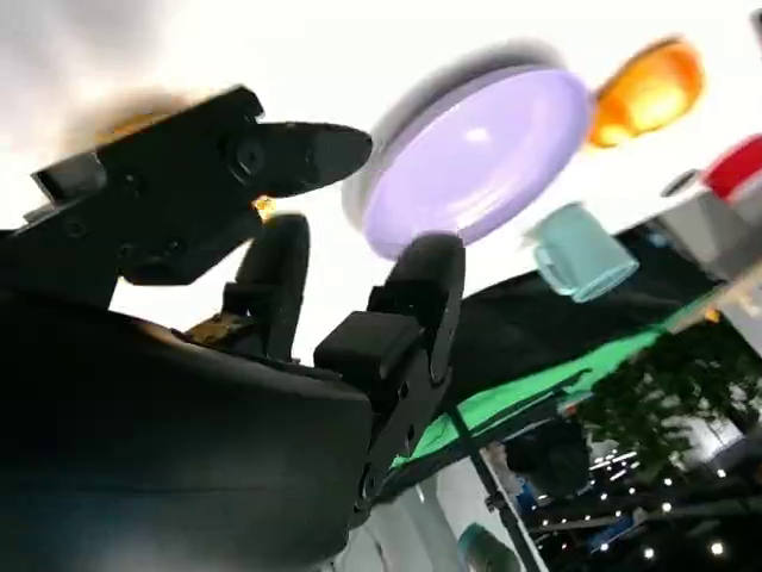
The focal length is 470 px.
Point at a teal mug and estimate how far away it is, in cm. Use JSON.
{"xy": [576, 250], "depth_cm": 52.7}
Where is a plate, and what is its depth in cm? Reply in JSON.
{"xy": [478, 154], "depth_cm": 36.4}
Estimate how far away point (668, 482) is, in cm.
402.0
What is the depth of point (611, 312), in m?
1.027
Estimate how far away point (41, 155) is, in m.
0.209
